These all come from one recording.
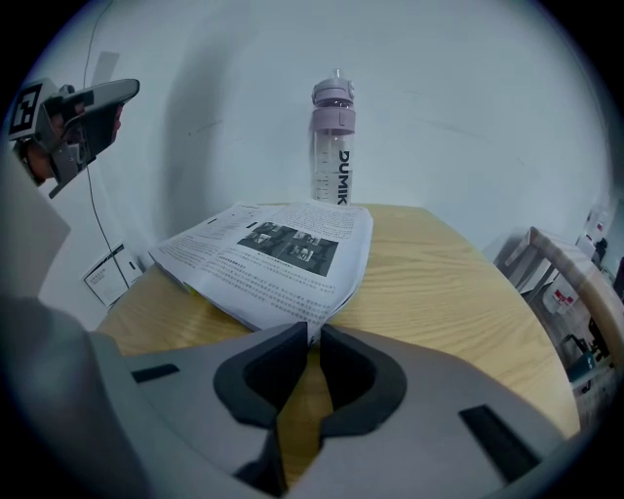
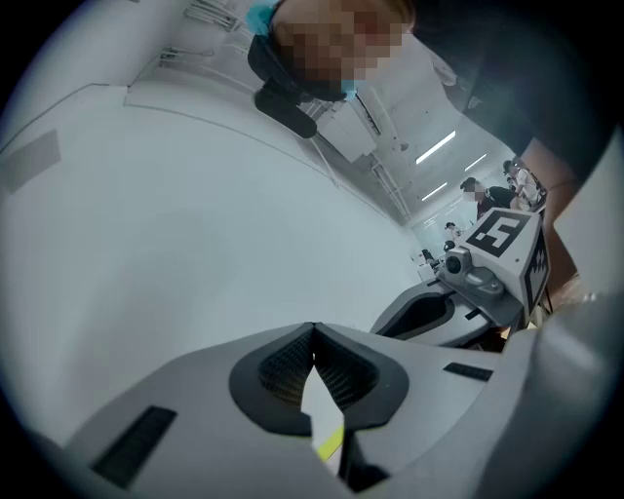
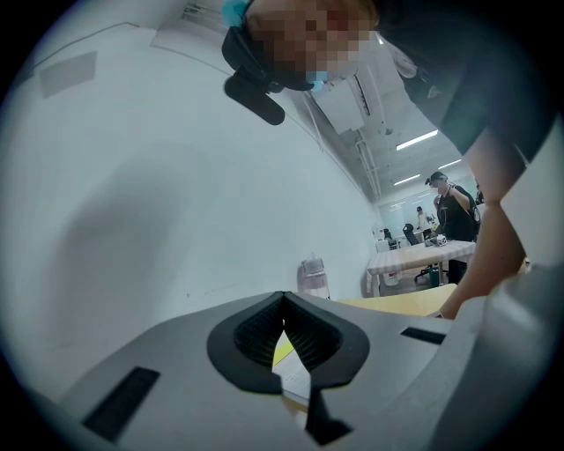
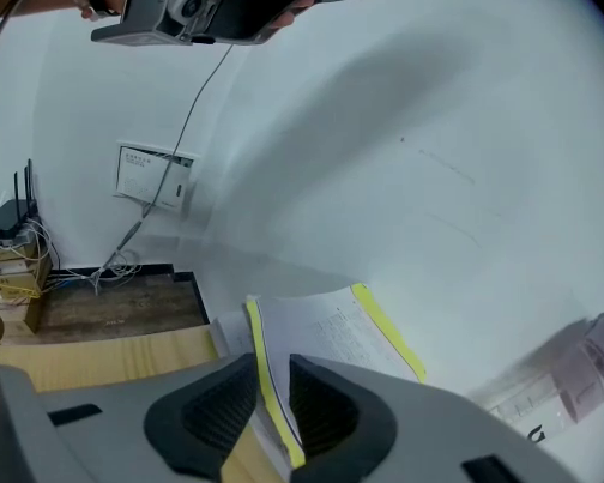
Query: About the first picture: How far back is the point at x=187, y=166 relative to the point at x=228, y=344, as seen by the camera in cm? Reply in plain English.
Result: Approximately 29.3 centimetres.
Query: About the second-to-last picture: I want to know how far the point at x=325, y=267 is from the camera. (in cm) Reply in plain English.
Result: Maybe 68.1 centimetres.
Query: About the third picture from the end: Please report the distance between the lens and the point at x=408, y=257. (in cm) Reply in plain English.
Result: 248.4 centimetres from the camera.
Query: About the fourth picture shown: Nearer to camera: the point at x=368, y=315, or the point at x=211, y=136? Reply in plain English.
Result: The point at x=368, y=315.
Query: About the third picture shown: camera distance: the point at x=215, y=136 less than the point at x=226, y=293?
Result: no
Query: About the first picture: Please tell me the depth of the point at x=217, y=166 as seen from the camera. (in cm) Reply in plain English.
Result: 36.4 centimetres from the camera.
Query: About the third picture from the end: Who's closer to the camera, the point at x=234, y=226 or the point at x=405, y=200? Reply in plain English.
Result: The point at x=234, y=226.
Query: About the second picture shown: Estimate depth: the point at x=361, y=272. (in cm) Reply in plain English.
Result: About 82.4 centimetres.
